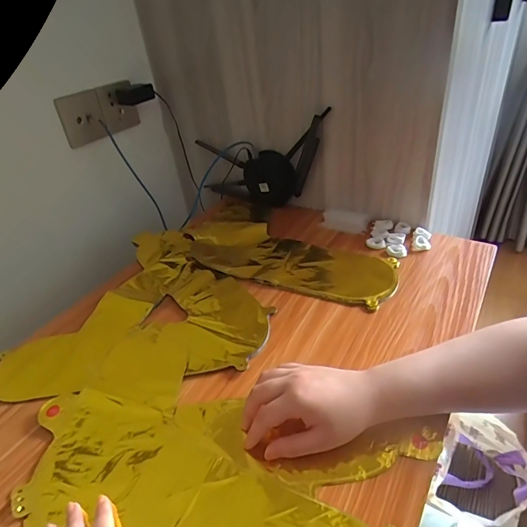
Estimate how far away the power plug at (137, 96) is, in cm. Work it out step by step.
Opposite edges: (116, 99), (154, 91)
True size ≈ 8.1 cm
Apparent size = sqrt((154 - 116)^2 + (99 - 91)^2) = 39 px
Focal length ≈ 390 px
Depth = focal length * true size / apparent size = 390 * 8.1 / 39 = 81.0 cm
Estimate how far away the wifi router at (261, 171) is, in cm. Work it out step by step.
Opposite edges: (195, 143), (331, 109)
True size ≈ 28.8 cm
Apparent size = sqrt((331 - 195)^2 + (143 - 109)^2) = 140 px
Depth = focal length * true size / apparent size = 390 * 28.8 / 140 = 80.2 cm
